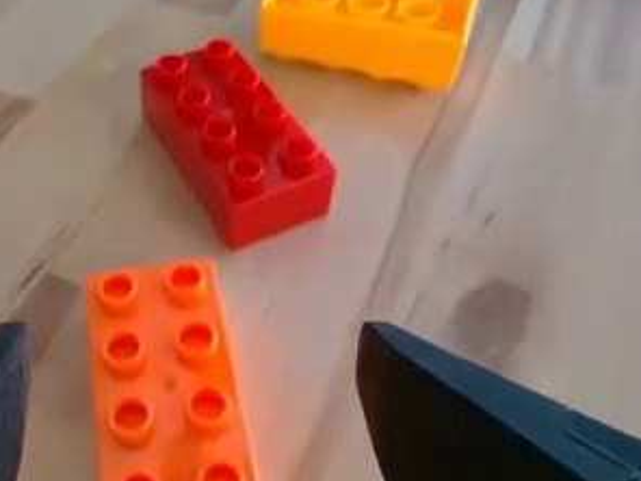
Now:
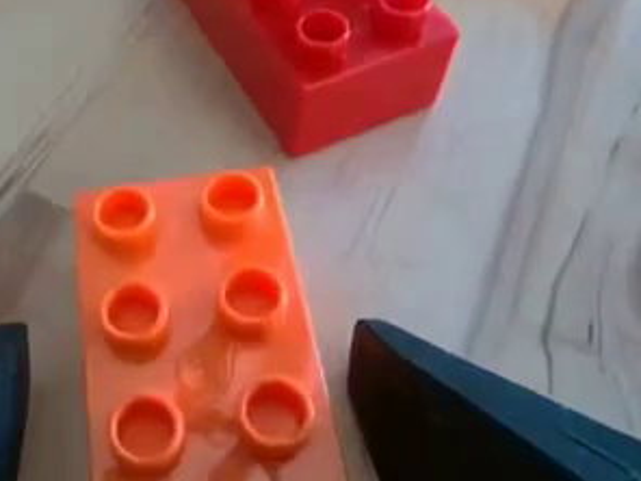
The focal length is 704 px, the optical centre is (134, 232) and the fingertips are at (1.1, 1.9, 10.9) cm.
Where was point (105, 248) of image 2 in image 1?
[105, 310]
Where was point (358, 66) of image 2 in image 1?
[269, 192]
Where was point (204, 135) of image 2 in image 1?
[172, 235]
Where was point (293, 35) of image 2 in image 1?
[227, 171]
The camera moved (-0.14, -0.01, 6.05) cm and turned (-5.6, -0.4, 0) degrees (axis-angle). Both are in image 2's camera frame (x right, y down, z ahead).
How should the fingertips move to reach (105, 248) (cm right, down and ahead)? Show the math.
In image 1: (105, 310)
Lens distortion: small
Without the rotation = (105, 310) rotated by (5.6, 0.4, 0) degrees = (110, 241)
Shift in y = 241 - 248 = -7 px, too small to triangulate
Estimated depth ≈ 10.4 cm
Right of the camera = (x - centre x) × depth / focal length = (105 - 134) × 10.4 / 704 = -0.4 cm
Down from the camera = (y - centre y) × depth / focal length = (248 - 232) × 10.4 / 704 = 0.2 cm
From the fingertips = (right, down, depth) - fingertips = (-0.4, 0.2, 10.4) - (1.1, 1.9, 10.9) = (-1.5, -1.7, -0.5) cm
Between the fingers? maybe
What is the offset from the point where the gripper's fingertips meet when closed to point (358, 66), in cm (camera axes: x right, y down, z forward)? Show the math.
In image 1: (269, 192)
Lens distortion: small
Without the rotation = (269, 192) rotated by (5.6, 0.4, 0) degrees = (276, 122)
Shift in x = 276 - 358 = -82 px
Pixels from centre = 276 - 134 = 142 px
Depth = (focal length × move right - pixels from centre × move ahead) / shift = (704 × (-0.14) - 142 × 6.05) / (-82) = (-98.56 - 859.1) / (-82) = -957.66 / (-82) = 11.7 cm
Right of the camera = (x - centre x) × depth / focal length = (358 - 134) × 11.7 / 704 = 3.7 cm
Down from the camera = (y - centre y) × depth / focal length = (66 - 232) × 11.7 / 704 = -2.8 cm
From the fingertips = (right, down, depth) - fingertips = (3.7, -2.8, 11.7) - (1.1, 1.9, 10.9) = (2.6, -4.7, 0.8) cm
Between the fingers? no
